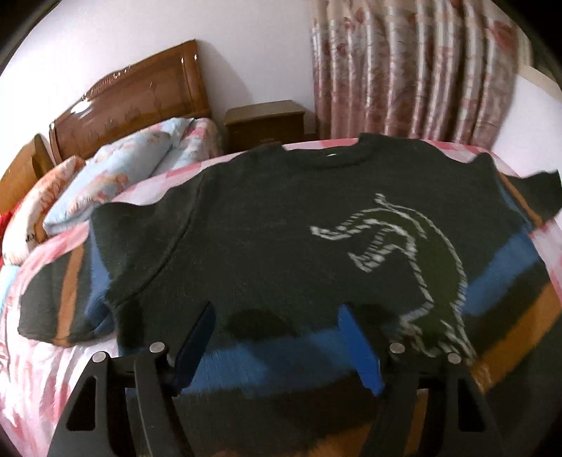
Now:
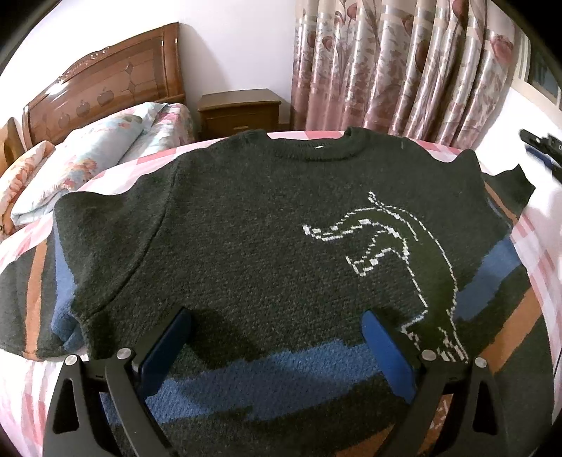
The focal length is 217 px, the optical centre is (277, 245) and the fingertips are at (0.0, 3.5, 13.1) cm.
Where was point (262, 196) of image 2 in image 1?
[277, 202]
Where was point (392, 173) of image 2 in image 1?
[402, 175]
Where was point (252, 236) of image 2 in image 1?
[266, 237]
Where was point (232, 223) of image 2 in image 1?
[248, 226]
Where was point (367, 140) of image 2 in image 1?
[380, 145]
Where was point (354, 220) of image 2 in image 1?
[361, 221]
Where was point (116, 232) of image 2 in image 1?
[147, 235]
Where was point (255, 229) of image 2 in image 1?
[268, 231]
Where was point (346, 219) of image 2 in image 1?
[354, 220]
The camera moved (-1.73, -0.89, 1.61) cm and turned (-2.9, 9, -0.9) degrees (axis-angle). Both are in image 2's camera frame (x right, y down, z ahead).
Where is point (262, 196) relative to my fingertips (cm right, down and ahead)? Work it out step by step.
In image 1: (277, 202)
Lens distortion: small
Without the rotation = (277, 202) rotated by (2.9, -9, 0.9) degrees = (243, 190)
Disparity in x = 243 − 262 = -19 px
Pixels from centre = 243 − 277 = -34 px
Depth = (focal length × move right − pixels from centre × move ahead) ÷ disparity = (217 × (-1.73) − (-34) × 1.61) ÷ (-19) = (-375.41 − (-54.74)) ÷ (-19) = -320.67 ÷ (-19) = 16.9 cm
Right of the camera = (x − centre x) × depth ÷ focal length = (262 − 277) × 16.9 ÷ 217 = -1.2 cm
Down from the camera = (y − centre y) × depth ÷ focal length = (196 − 245) × 16.9 ÷ 217 = -3.8 cm
Offset = (right, down, depth) − fingertips = (-1.2, -3.8, 16.9) − (0.0, 3.5, 13.1) = (-1.2, -7.3, 3.8) cm
Between the fingers? no
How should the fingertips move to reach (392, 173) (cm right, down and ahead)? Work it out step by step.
In image 1: (402, 175)
Lens distortion: too large to triangulate
Depth ≈ 20.5 cm
Right of the camera ≈ 12.7 cm
Down from the camera ≈ -7.9 cm
Offset = (right, down, depth) − fingertips = (12.7, -7.9, 20.5) − (0.0, 3.5, 13.1) = (12.7, -11.4, 7.4) cm
Between the fingers? no
